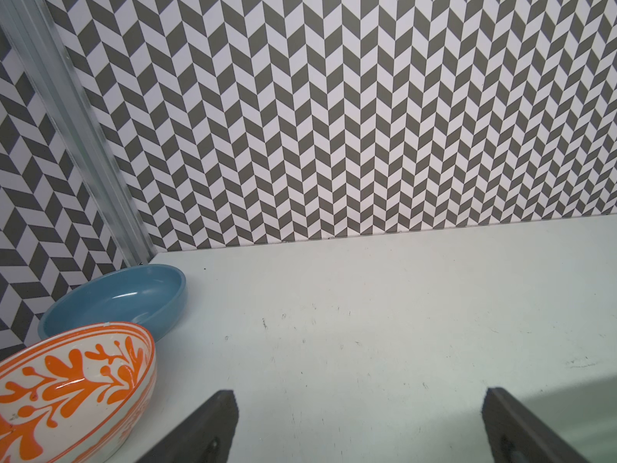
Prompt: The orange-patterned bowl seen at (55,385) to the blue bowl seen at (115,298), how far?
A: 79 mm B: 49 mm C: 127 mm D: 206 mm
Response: C

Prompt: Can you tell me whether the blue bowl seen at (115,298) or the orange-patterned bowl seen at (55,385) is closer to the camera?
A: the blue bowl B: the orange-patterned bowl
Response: B

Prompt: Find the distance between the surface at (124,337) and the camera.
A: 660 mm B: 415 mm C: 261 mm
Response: C

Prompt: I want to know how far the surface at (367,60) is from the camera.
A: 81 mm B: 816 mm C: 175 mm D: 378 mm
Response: D

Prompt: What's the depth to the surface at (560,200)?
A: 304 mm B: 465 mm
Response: B

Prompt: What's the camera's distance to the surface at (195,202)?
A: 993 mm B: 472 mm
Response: B

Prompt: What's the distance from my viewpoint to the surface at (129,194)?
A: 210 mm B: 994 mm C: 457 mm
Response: C

